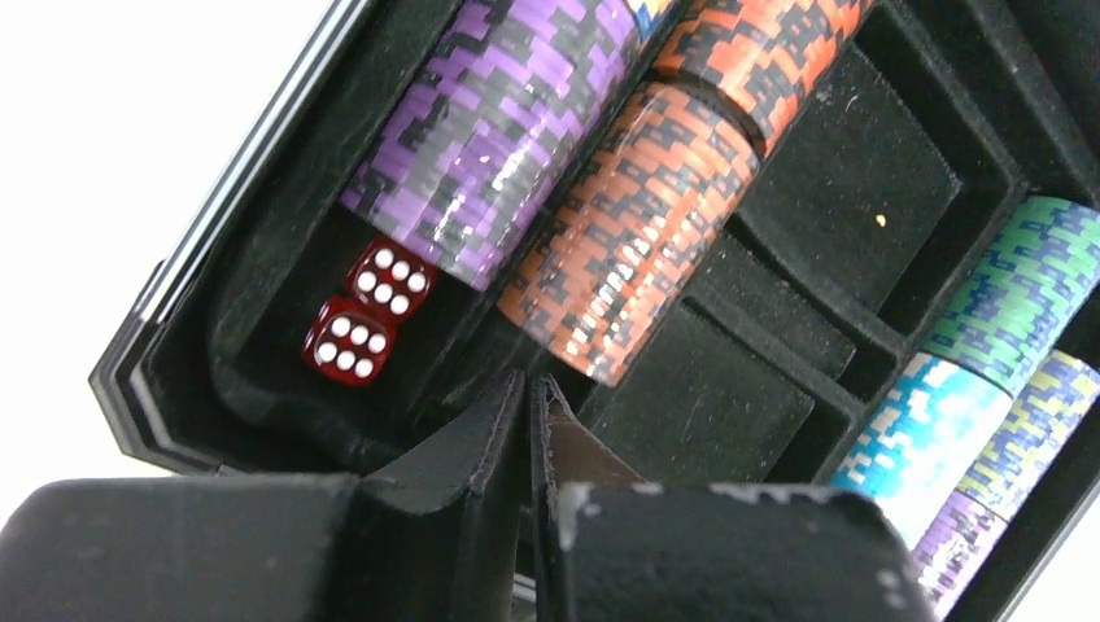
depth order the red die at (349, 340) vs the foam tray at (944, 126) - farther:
The foam tray.
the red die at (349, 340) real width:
1.8 cm.
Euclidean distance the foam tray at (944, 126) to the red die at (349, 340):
20.7 cm.
